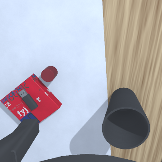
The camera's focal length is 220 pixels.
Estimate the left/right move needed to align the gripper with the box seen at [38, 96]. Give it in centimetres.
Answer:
Left 13.4 cm
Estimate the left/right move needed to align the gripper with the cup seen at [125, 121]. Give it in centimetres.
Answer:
Right 2.8 cm
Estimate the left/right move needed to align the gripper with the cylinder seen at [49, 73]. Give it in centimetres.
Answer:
Left 10.9 cm
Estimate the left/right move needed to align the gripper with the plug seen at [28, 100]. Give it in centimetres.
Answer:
Left 15.2 cm
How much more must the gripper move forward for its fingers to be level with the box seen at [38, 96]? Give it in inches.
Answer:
Around 10.5 in
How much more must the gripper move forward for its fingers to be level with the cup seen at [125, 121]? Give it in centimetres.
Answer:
Around 24.8 cm
